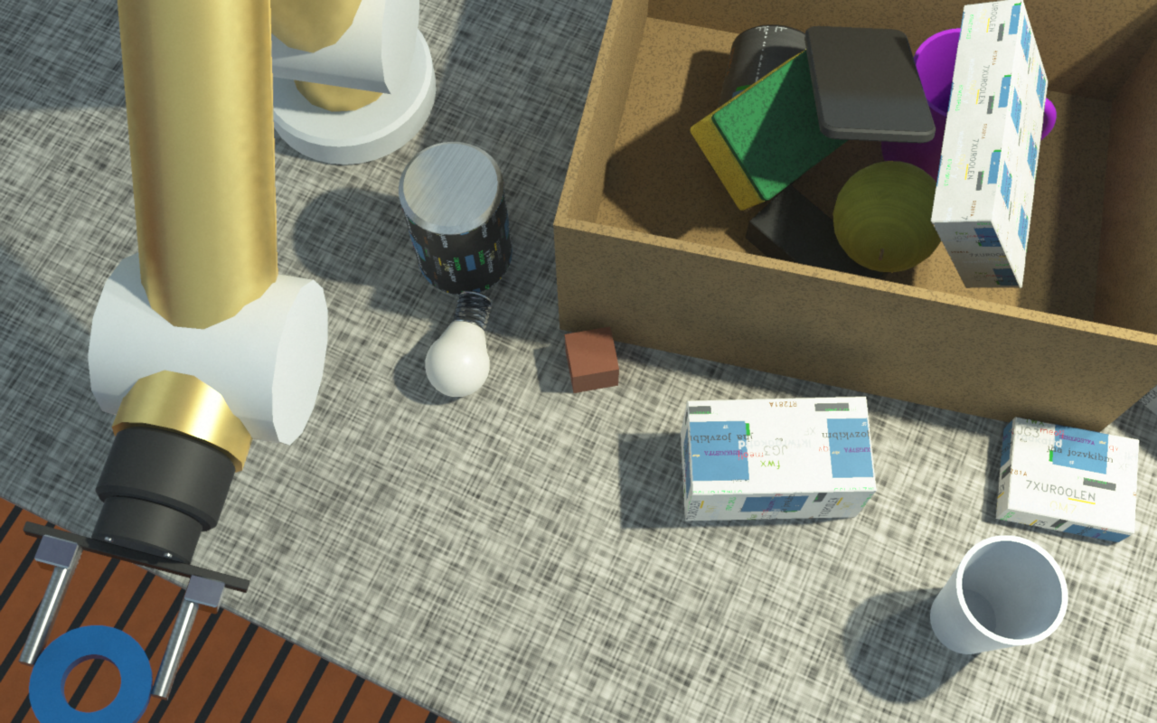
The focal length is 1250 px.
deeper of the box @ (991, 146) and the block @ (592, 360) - the block
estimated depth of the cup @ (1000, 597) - 854 millimeters
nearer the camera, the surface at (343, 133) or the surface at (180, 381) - the surface at (180, 381)
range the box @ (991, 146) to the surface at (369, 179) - 480 millimeters
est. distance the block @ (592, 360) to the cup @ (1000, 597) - 326 millimeters
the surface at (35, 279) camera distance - 975 millimeters
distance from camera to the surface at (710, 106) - 1023 millimeters
